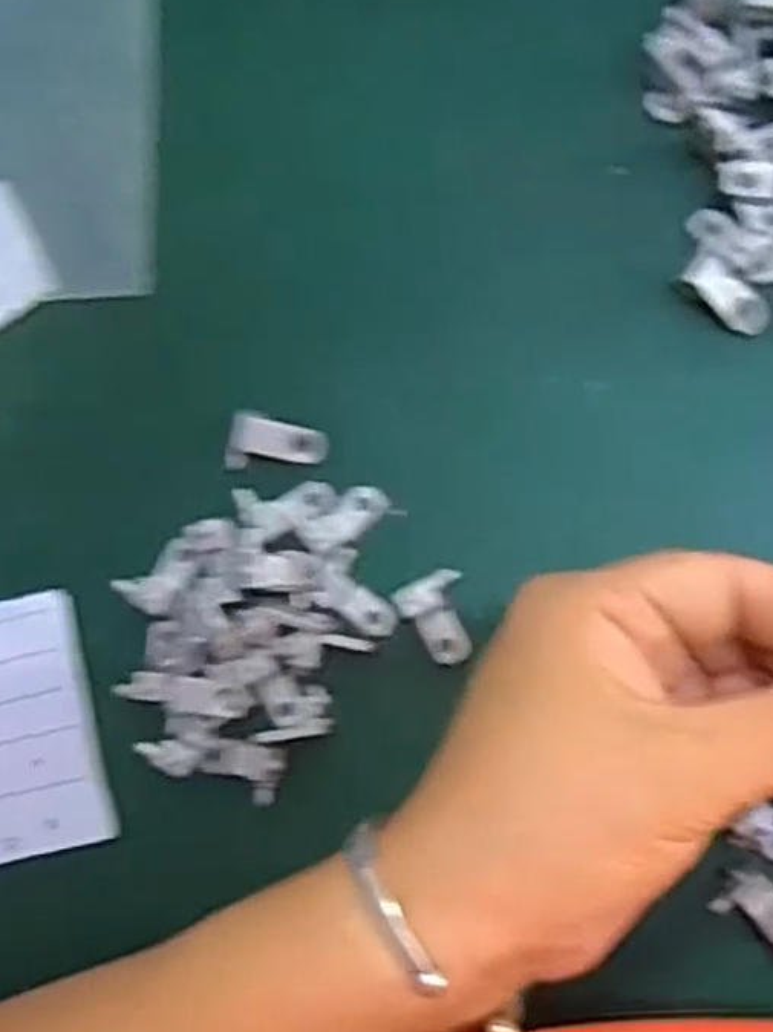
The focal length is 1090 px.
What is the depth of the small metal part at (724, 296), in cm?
29.5
